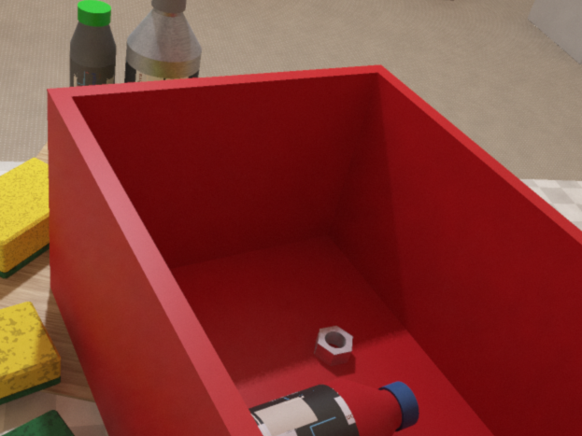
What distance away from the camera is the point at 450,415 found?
19.63 inches

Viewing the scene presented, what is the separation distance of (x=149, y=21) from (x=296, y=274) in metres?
0.256

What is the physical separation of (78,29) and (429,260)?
38.2 cm

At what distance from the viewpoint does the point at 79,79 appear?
654mm

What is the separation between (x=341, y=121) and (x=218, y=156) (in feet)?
0.355

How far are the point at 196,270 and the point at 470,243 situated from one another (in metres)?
0.220

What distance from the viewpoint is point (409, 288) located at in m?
0.546

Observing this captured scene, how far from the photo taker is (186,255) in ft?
1.829

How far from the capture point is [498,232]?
457 mm

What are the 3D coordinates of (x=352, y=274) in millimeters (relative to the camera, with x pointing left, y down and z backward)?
(-54, 50, -599)

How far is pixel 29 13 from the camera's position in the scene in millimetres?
2538

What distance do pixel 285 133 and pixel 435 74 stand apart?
246.1 cm

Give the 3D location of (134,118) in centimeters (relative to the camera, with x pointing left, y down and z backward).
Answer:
(10.3, -6.6, -45.0)

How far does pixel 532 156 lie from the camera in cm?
245.5

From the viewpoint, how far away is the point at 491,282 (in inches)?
18.48

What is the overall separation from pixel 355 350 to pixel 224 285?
0.117m

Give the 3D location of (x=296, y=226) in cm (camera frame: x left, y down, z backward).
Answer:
(-0.5, 0.7, -60.5)

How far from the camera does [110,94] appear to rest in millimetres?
430
